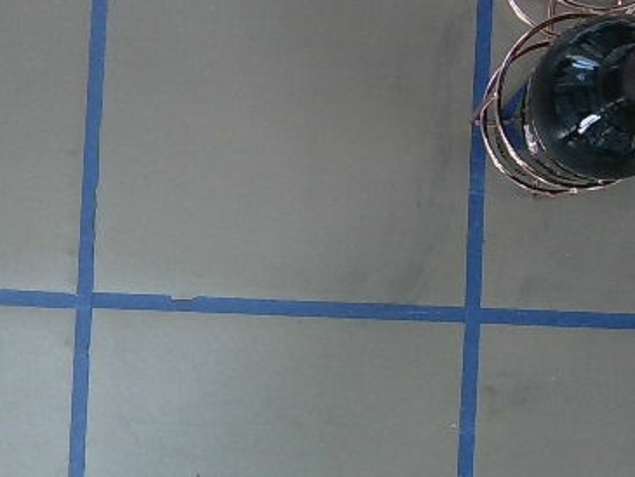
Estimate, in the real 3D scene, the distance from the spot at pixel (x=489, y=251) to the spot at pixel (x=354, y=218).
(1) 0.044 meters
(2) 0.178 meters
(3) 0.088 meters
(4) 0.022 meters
(3) 0.088 meters

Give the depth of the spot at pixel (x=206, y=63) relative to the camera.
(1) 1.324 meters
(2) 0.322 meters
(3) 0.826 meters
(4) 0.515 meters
(4) 0.515 meters

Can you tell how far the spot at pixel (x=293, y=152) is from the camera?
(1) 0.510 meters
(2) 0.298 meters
(1) 0.510 meters

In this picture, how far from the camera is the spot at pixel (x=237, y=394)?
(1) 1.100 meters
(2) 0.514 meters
(2) 0.514 meters

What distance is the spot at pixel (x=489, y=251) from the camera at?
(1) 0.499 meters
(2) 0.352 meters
(1) 0.499 meters

